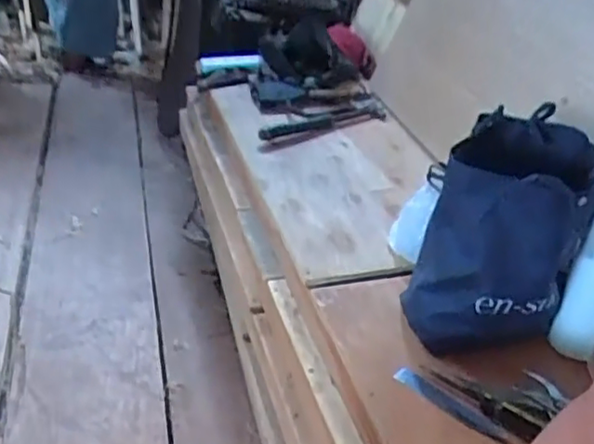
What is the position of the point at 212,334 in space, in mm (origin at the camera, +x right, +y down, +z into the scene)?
(-163, 218, 1243)

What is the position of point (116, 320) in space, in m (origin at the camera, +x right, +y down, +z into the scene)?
(-0.344, 0.189, 1.230)

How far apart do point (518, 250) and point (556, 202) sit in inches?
2.68

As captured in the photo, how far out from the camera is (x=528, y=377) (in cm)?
72.4

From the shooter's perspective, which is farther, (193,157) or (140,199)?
(140,199)

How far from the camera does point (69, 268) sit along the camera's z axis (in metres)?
1.367

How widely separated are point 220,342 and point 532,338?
24.86 inches

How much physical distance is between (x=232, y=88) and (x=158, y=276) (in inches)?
17.26

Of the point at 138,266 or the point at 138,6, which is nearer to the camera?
the point at 138,266

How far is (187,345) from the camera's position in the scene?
120.1 cm

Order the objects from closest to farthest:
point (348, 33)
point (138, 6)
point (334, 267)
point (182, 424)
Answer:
1. point (334, 267)
2. point (182, 424)
3. point (348, 33)
4. point (138, 6)

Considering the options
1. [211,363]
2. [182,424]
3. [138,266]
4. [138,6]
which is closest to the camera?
[182,424]

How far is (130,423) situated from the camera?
1017mm

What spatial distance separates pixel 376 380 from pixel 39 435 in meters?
0.581

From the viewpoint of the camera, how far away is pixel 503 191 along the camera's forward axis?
25.97 inches

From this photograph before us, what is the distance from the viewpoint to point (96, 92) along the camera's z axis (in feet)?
7.299

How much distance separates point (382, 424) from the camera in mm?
689

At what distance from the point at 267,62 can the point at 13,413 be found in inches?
33.79

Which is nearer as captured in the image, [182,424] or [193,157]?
[182,424]

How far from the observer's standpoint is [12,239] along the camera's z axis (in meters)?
1.437

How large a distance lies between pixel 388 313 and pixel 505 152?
0.785 ft

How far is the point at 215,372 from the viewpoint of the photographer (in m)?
1.146

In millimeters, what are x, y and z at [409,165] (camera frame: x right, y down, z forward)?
(204, -102, 1175)
